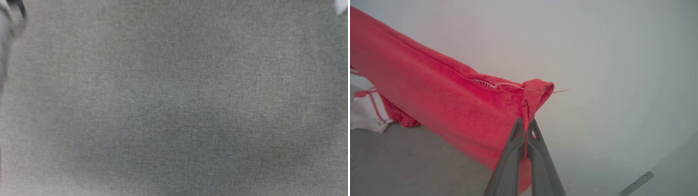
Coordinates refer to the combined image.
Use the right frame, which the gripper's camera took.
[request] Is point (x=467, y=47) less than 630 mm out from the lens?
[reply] yep
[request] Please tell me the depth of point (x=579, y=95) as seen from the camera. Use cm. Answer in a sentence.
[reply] The z-distance from the camera to point (x=579, y=95) is 27.2 cm.
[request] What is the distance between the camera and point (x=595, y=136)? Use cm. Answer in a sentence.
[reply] The camera sees point (x=595, y=136) at a depth of 31.0 cm.
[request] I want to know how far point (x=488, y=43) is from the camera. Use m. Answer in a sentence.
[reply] Point (x=488, y=43) appears at a camera distance of 0.270 m.
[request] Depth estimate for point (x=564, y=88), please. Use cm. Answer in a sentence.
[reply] The camera sees point (x=564, y=88) at a depth of 27.2 cm.
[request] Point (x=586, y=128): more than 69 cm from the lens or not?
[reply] nope
